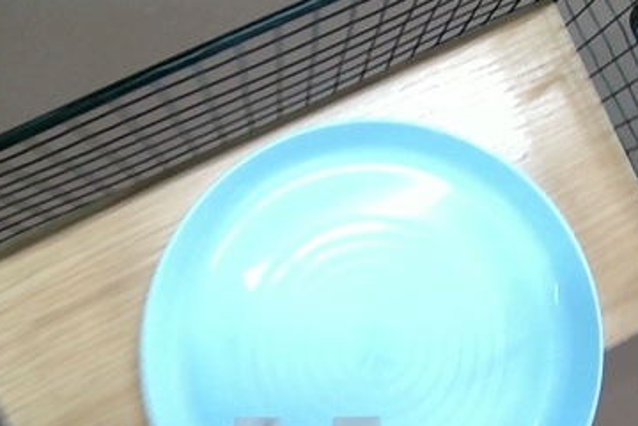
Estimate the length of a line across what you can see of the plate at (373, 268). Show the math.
Actual span ≈ 18.3 cm
Edges: (156, 274), (598, 391)
Span in pixels = √((598 - 156)² + (391 - 274)²) = 457 px
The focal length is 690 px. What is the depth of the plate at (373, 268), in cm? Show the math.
Distance from the camera = focal length × actual span / span in pixels = 690 × 18.3 / 457 = 27.6 cm
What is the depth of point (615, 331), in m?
0.305
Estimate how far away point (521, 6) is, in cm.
30.0
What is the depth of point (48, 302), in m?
0.276
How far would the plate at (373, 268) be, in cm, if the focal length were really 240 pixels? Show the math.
Distance from the camera = focal length × actual span / span in pixels = 240 × 18.3 / 457 = 9.6 cm
